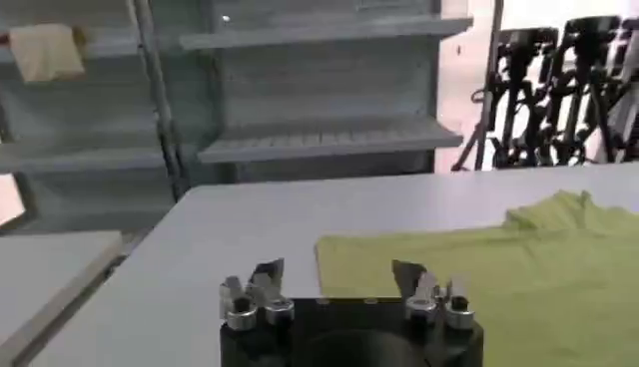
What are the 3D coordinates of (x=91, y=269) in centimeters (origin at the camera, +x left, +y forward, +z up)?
(30.2, 43.1, -10.8)

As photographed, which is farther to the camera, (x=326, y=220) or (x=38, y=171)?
(x=38, y=171)

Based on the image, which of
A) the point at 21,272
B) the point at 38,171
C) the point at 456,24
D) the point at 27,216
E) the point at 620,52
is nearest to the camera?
the point at 21,272

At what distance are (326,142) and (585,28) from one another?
0.99m

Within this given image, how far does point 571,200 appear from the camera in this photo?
0.50 m

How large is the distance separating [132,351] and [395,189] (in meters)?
0.45

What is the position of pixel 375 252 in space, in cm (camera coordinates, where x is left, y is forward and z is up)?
(-7.1, 42.2, -8.3)

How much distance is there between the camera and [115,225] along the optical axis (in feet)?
4.67

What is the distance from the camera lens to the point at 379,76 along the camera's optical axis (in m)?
1.38

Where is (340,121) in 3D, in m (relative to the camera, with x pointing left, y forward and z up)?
(-0.086, 1.387, 0.280)

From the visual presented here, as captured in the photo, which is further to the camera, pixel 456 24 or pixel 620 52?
pixel 620 52

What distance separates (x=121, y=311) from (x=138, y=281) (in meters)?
0.05

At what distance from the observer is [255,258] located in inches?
16.78

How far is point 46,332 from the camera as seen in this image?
14.13 inches

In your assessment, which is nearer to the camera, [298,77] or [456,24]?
[456,24]

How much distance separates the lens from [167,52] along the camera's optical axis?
3.173ft

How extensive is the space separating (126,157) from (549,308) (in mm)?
1217

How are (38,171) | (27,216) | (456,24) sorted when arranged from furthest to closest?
(27,216) → (38,171) → (456,24)

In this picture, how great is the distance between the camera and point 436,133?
1165mm

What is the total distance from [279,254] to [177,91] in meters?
0.80

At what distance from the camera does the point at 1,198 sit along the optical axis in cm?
150.8

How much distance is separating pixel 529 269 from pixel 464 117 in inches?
49.41

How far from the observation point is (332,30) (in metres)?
0.97
